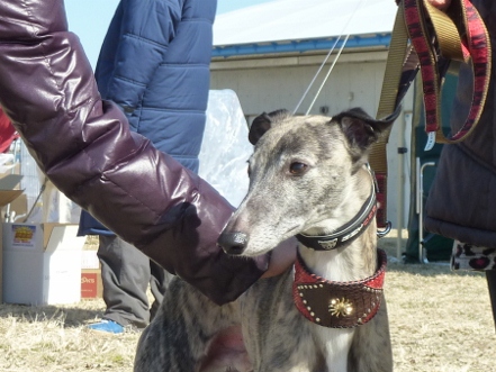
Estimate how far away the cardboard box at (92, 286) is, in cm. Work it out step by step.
Endpoints: (91, 268), (91, 299)
Physical size: about 22.9 cm
Apparent size = 299 - 268 = 31 px
Focal length: about 890 px
Depth = focal length * physical size / apparent size = 890 * 22.9 / 31 = 657.5 cm
